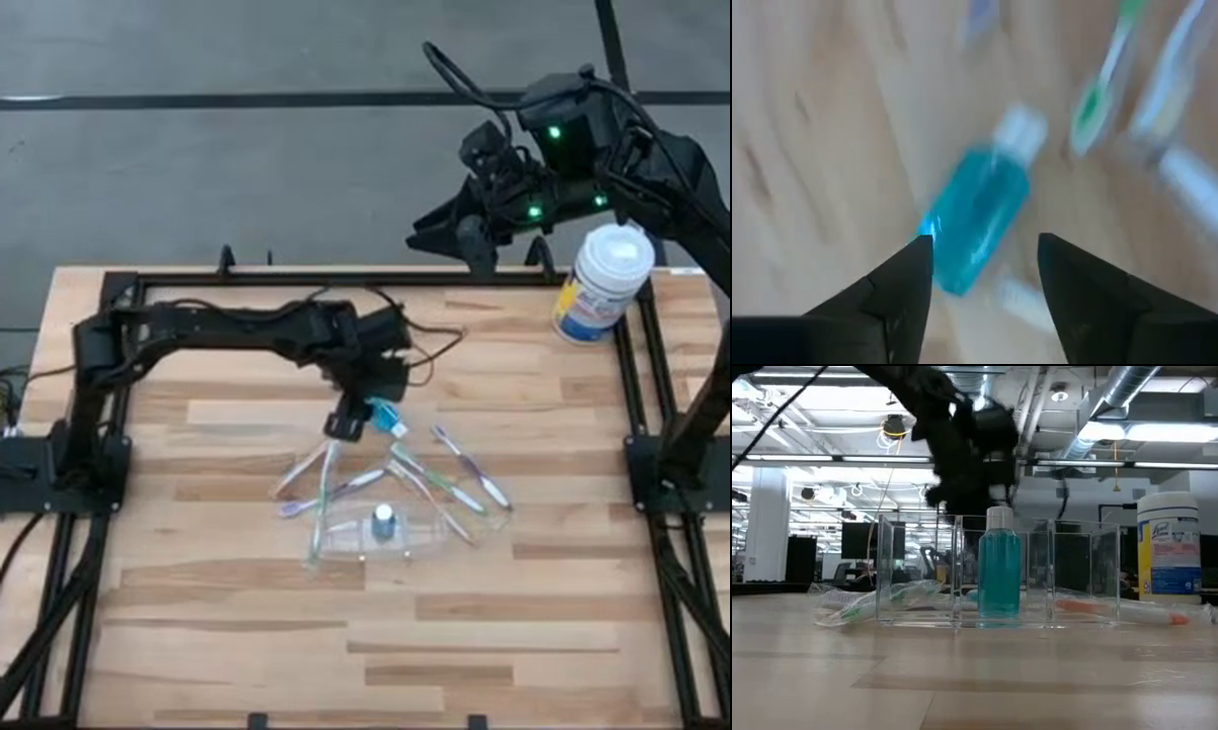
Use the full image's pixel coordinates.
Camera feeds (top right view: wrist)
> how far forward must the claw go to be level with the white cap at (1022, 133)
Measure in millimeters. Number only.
67
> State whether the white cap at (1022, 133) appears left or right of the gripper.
right
